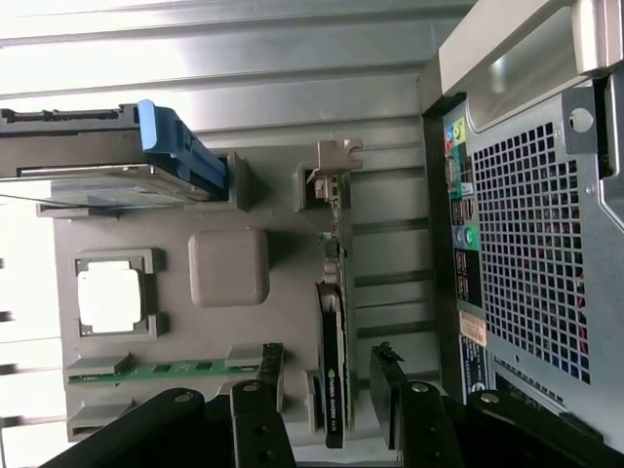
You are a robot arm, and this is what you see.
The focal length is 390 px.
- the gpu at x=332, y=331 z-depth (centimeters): 21
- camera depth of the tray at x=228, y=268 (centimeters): 14
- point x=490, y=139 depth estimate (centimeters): 21
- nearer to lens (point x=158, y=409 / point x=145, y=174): point x=158, y=409
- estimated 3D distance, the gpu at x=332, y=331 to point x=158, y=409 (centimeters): 13
